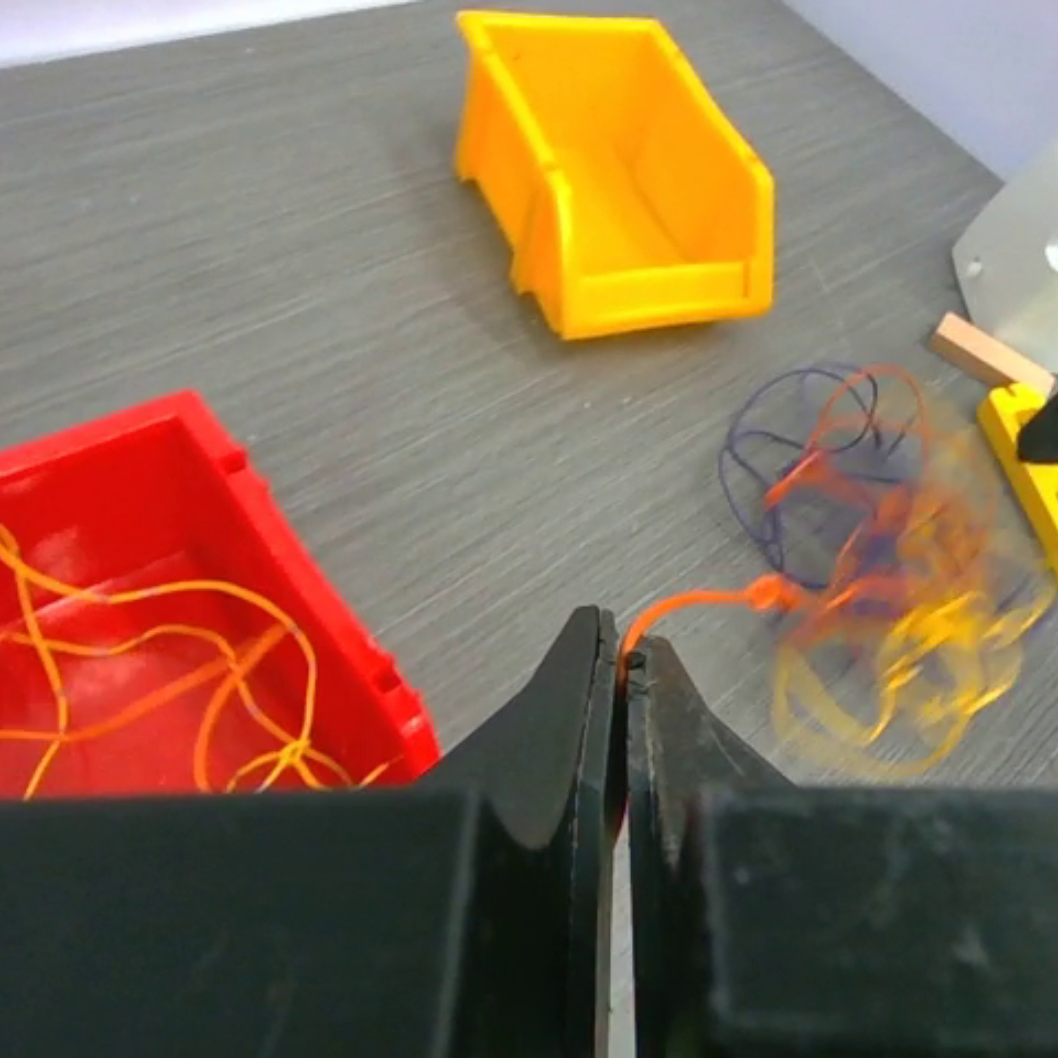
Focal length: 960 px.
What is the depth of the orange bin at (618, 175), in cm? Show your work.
Actual size ≈ 17.1 cm
Edges: (459, 175), (770, 175)
Size in the image = 770 - 459 = 311 px
Distance = focal length · actual size / size in the image = 960 · 17.1 / 311 = 52.8 cm
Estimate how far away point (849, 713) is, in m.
0.41
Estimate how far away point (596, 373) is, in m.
0.48
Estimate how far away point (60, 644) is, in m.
0.32
